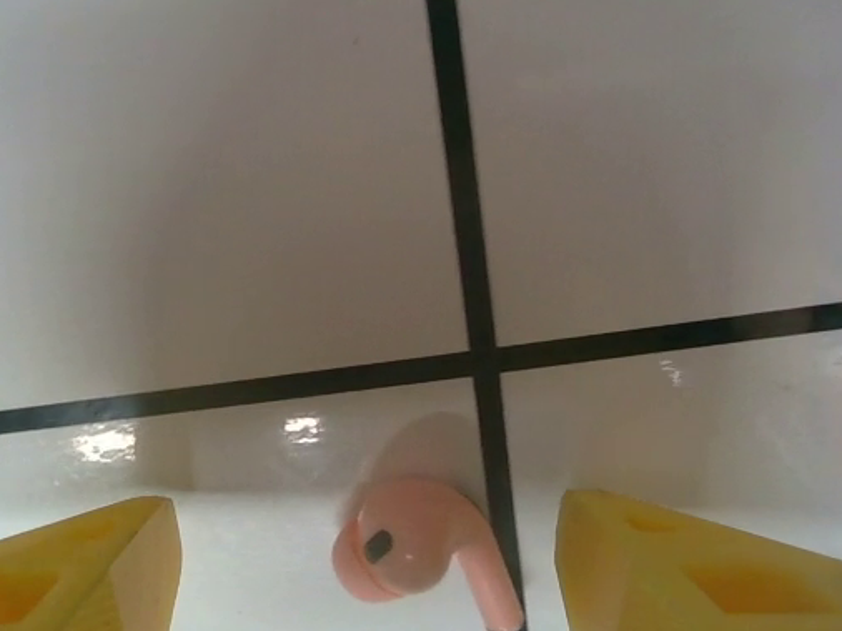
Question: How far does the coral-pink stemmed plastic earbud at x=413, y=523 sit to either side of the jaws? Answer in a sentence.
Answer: Measured left/right from the fingertips, the coral-pink stemmed plastic earbud at x=413, y=523 sits 0.3 inches to the right.

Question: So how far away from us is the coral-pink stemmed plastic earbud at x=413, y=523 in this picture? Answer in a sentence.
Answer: The coral-pink stemmed plastic earbud at x=413, y=523 lies at roughly 4.0 inches from the camera.

